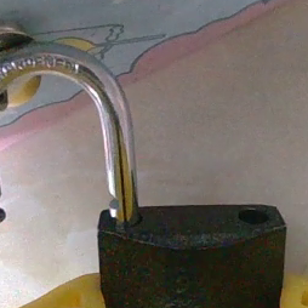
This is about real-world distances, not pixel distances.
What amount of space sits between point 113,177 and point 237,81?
3.7cm

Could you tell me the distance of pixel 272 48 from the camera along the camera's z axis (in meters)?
0.10

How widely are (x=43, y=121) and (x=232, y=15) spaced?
0.05m

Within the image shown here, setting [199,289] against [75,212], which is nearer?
[199,289]

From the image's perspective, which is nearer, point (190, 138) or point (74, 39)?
point (74, 39)

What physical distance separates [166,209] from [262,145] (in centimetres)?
2.5

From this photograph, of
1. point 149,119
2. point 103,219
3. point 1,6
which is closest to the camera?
point 1,6

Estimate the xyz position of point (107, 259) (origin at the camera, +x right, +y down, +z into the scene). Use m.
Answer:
(-0.008, 0.019, 0.085)

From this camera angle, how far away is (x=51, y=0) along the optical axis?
0.07m

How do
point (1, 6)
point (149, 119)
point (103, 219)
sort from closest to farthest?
1. point (1, 6)
2. point (103, 219)
3. point (149, 119)

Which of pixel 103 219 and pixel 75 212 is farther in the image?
pixel 75 212

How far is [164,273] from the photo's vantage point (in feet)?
0.26

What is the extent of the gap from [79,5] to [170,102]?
0.126ft

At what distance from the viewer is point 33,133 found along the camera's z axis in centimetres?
12.1

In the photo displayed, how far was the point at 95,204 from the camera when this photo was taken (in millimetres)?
114

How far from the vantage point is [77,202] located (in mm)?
116

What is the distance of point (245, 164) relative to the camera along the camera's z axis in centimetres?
10.1

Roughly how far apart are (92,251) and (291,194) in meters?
0.05

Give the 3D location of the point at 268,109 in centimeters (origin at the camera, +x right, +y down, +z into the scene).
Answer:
(2.4, -0.9, 9.9)

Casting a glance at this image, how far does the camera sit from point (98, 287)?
3.45 inches

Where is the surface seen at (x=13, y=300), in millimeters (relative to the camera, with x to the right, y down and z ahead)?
(-35, 36, 122)

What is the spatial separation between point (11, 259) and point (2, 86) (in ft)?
0.19

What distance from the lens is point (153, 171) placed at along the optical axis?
10.9 centimetres
